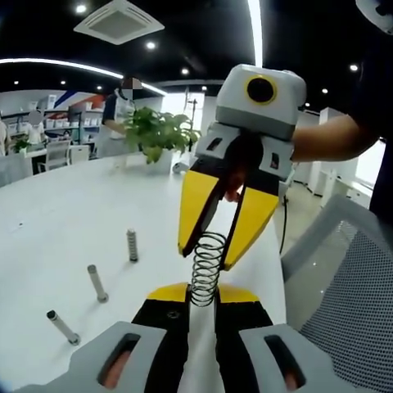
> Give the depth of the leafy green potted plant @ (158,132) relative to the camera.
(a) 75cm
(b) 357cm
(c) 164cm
(a) 75cm
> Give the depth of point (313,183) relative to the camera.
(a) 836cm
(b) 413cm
(b) 413cm
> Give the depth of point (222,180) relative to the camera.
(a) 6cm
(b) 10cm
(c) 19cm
(b) 10cm
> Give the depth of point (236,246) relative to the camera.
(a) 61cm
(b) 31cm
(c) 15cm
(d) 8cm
(d) 8cm
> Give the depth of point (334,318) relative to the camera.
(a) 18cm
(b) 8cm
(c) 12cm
(c) 12cm
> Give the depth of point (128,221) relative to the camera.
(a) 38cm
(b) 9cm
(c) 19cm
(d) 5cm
(a) 38cm
